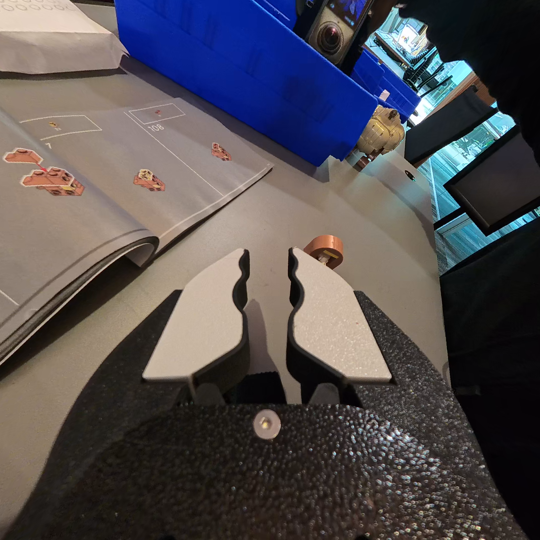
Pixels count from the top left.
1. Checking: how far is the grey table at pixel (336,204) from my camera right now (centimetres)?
It's 30.5 cm away.
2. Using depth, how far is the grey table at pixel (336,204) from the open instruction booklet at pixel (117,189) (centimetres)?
About 24.7 cm apart.
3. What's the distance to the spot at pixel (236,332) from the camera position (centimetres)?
I'd estimate 7.5 cm.
